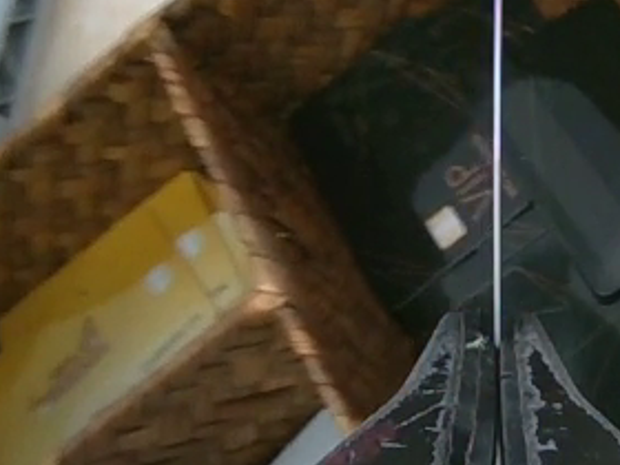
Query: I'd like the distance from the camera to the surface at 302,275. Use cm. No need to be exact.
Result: ~24 cm
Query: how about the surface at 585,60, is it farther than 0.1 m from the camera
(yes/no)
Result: yes
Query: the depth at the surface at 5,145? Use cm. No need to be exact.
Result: ~29 cm
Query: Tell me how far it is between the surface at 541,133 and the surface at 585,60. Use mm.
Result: ~26 mm
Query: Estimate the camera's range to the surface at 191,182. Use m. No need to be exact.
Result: ~0.32 m
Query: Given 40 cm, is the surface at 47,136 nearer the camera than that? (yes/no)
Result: yes
